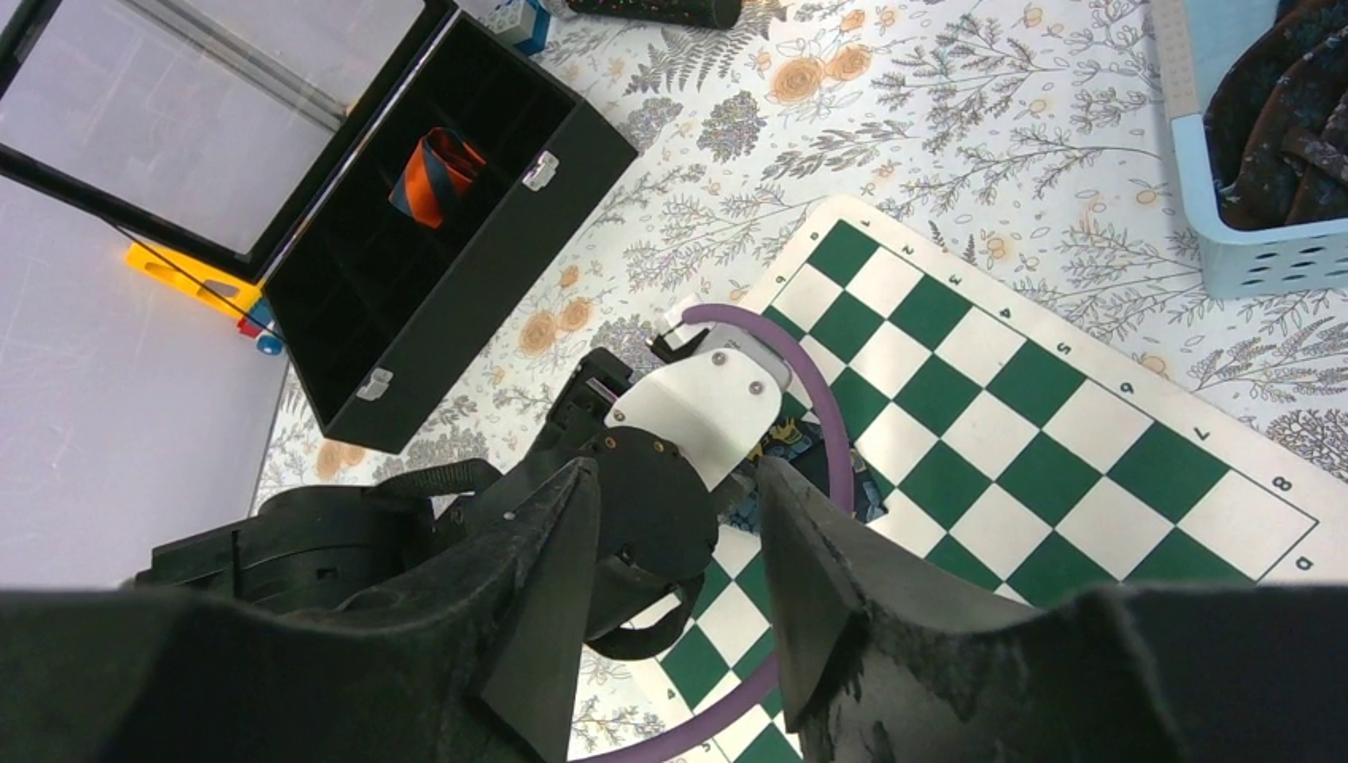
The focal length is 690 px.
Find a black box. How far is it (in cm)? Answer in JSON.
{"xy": [395, 293], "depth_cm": 62.6}
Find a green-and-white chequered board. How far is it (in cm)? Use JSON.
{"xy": [1069, 477], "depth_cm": 35.3}
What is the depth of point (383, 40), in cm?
67.7
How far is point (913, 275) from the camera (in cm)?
42.8
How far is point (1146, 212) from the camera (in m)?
0.370
